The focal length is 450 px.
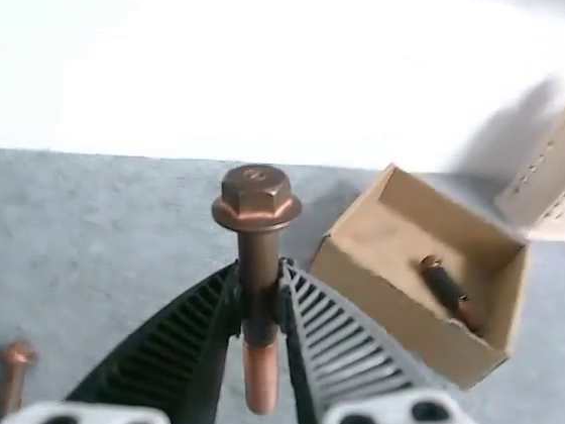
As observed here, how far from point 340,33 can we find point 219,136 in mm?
145

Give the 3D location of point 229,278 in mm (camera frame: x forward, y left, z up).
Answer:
(124, 14, -18)

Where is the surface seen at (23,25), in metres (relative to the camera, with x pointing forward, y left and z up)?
(0.322, 0.185, 0.133)

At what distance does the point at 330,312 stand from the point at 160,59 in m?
0.32

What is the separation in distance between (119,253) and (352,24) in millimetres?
274

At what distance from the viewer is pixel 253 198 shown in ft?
0.35

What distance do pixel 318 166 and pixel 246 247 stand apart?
0.40m

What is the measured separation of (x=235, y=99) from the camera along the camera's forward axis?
41.6 centimetres

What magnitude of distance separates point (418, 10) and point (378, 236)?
0.21m

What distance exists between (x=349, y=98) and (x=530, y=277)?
0.857ft

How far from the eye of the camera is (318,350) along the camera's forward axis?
0.307 ft

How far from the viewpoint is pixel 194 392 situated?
0.09m

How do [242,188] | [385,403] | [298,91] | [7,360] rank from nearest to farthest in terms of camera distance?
[385,403], [242,188], [7,360], [298,91]

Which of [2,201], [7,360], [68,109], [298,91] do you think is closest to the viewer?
[7,360]

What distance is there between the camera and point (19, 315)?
0.929 feet

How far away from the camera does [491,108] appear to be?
1.712 ft

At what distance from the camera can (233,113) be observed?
0.43 meters

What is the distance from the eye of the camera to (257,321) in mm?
126

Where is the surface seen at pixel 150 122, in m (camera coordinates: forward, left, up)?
(0.407, 0.119, 0.080)

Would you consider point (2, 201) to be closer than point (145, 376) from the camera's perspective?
No

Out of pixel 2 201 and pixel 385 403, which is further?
pixel 2 201

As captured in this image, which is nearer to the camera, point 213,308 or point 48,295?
point 213,308

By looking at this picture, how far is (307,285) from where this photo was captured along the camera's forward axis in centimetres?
11.6
